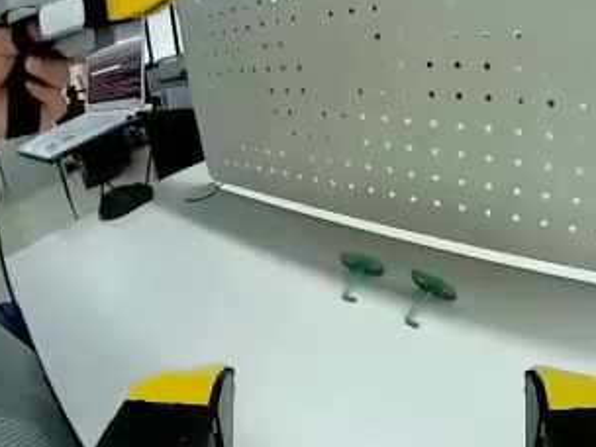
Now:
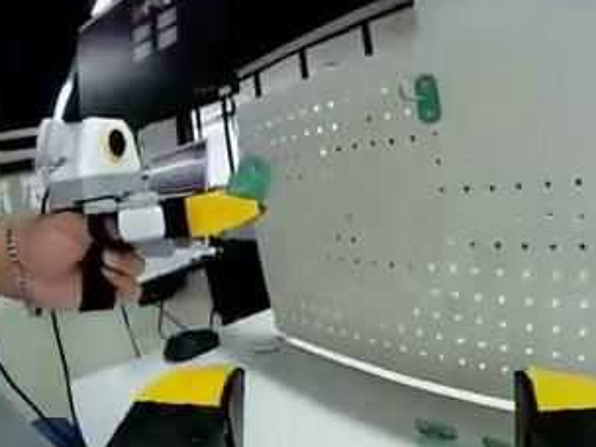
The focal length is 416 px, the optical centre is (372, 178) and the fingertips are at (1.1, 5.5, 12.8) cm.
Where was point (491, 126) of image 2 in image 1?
out of view
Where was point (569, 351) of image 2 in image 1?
[503, 210]
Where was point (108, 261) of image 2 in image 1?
[31, 70]
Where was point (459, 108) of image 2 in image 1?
out of view
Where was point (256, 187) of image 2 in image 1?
out of view
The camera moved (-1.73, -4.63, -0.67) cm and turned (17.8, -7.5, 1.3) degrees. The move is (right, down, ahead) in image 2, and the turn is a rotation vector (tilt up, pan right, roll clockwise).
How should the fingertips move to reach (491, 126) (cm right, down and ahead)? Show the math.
Same point in image 1: out of view, so can't triangulate
Estimated depth ~ 33.9 cm
Right of the camera ~ 10.0 cm
Down from the camera ~ -4.4 cm
Offset = (right, down, depth) - fingertips = (10.0, -4.4, 33.9) - (1.1, 5.5, 12.8) = (8.9, -9.9, 21.1) cm
Between the fingers? no
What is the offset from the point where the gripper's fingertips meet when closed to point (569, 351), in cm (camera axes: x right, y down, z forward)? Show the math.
Same point in image 1: (503, 210)
Lens distortion: too large to triangulate
Estimated depth ~ 31.4 cm
Right of the camera ~ 17.4 cm
Down from the camera ~ 15.3 cm
Offset = (right, down, depth) - fingertips = (17.4, 15.3, 31.4) - (1.1, 5.5, 12.8) = (16.3, 9.8, 18.6) cm
Between the fingers? no
